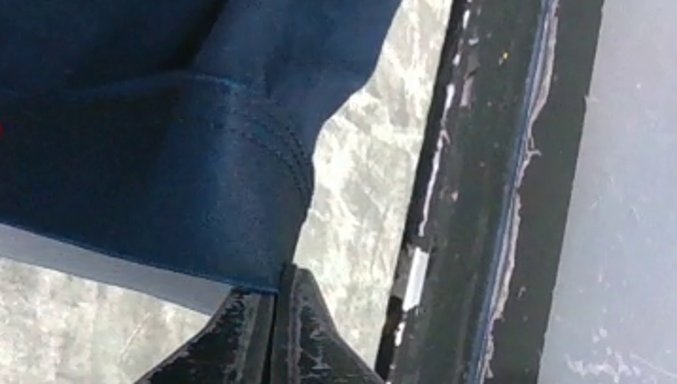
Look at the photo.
Q: Does the gap between the lens and point (613, 292) exceed 700 mm?
A) Yes B) No
A: B
Q: Say which is more distant from the camera: point (252, 349) or point (502, 135).
A) point (502, 135) B) point (252, 349)
A: A
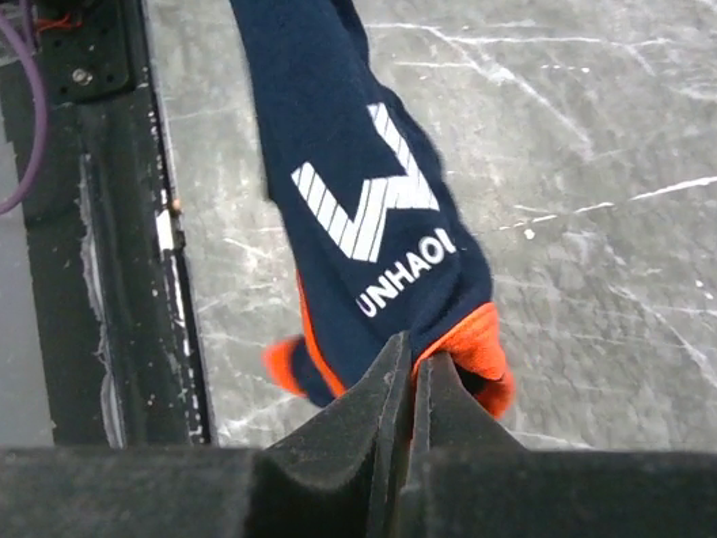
Q: Does the gap between the lens and point (530, 194) exceed 1000 mm?
A) Yes B) No
A: B
Q: Say which is more distant from the camera: point (109, 349) or point (363, 87).
A) point (363, 87) B) point (109, 349)
A: B
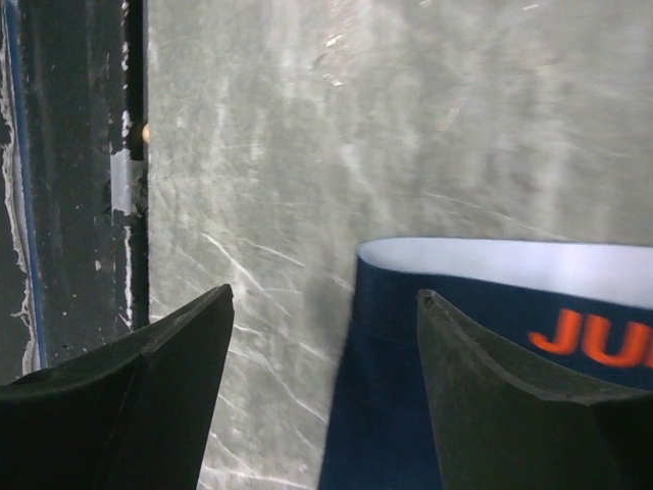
Q: Does the gap between the lens and point (250, 198) exceed 80 mm?
A) Yes B) No
A: A
Q: Say which is more distant from the camera: point (557, 151) or point (249, 56).
A) point (557, 151) B) point (249, 56)
A: B
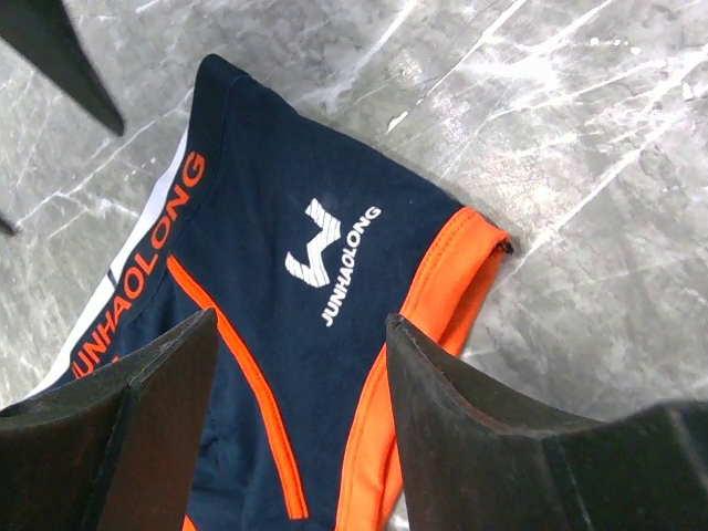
Q: Does the gap between the lens and point (590, 391) exceed 220 mm?
A) Yes B) No
A: B
Q: Say which is more distant from the camera: point (145, 235) or point (425, 424).
A) point (425, 424) B) point (145, 235)
A: B
